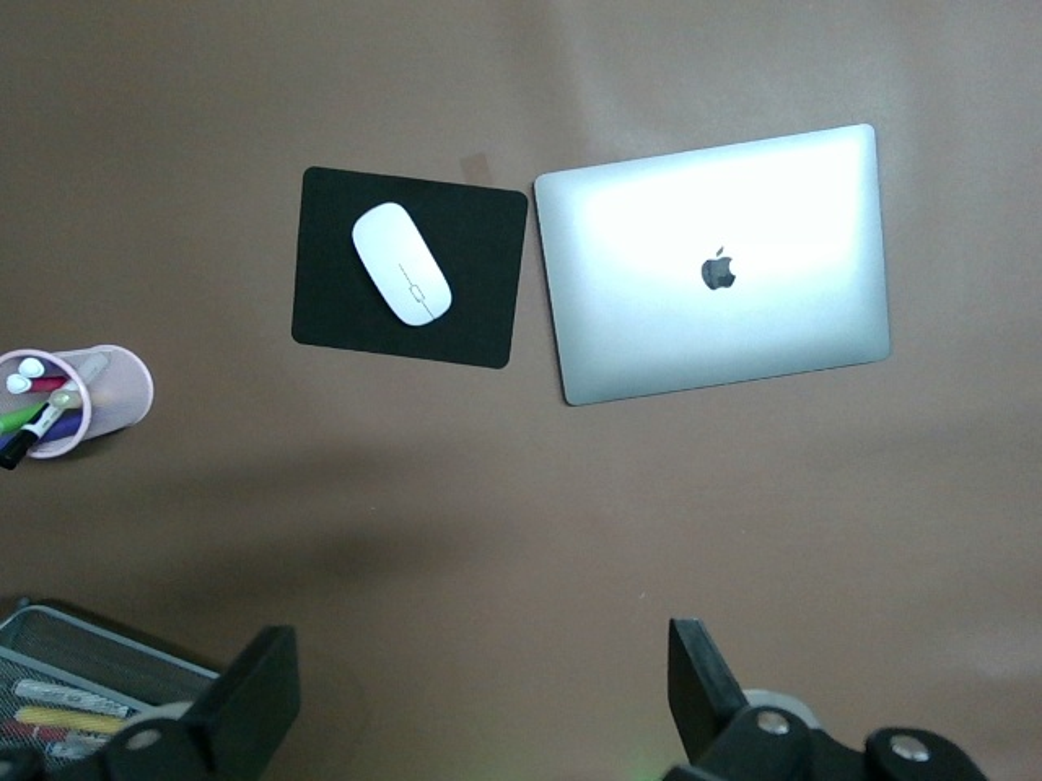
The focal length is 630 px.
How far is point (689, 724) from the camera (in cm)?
13.0
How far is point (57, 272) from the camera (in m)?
0.591
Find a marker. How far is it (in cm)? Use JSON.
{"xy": [20, 383], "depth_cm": 47.8}
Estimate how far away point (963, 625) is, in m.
0.620
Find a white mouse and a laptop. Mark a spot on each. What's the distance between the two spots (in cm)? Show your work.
White mouse: pixel (396, 256), depth ≈ 56.3 cm
Laptop: pixel (725, 264), depth ≈ 57.0 cm
Offset in the image plane ≈ 29.6 cm
Depth offset = 57.0 - 56.3 = 0.7 cm
Distance = √(offset in the image plane² + depth offset²) = √(29.6² + 0.7²) = 29.6 cm
